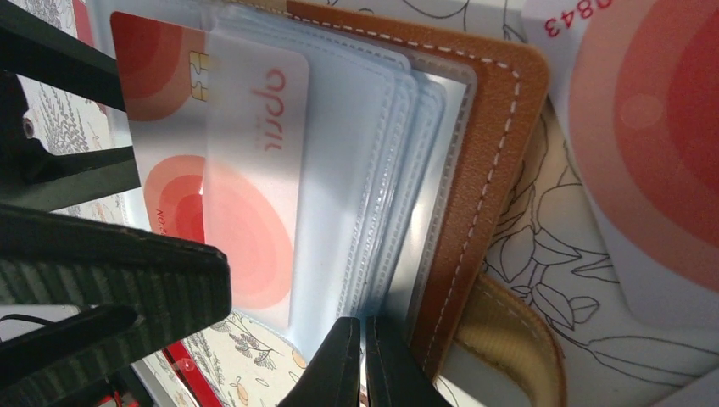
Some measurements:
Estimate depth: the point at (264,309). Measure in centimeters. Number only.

11.5

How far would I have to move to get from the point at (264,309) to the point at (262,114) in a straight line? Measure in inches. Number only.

2.4

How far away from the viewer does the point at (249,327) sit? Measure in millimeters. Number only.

158

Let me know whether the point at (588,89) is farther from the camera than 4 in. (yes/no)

no

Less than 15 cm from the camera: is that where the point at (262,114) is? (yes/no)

yes

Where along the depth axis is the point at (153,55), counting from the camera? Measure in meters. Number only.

0.090

